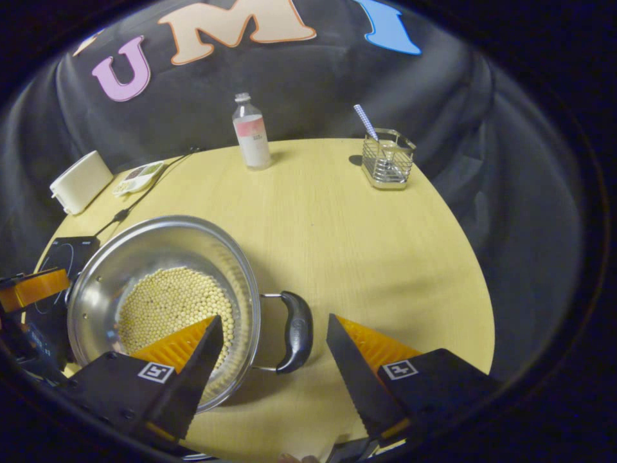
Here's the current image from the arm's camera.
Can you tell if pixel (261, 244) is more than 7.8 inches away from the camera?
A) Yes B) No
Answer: A) Yes
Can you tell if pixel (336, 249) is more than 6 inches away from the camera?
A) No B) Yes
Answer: B) Yes
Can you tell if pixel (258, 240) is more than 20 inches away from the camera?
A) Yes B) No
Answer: B) No
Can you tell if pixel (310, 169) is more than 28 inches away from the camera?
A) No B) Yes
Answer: A) No
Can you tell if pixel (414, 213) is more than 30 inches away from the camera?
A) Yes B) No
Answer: B) No
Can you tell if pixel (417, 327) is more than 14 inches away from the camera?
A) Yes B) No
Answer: B) No
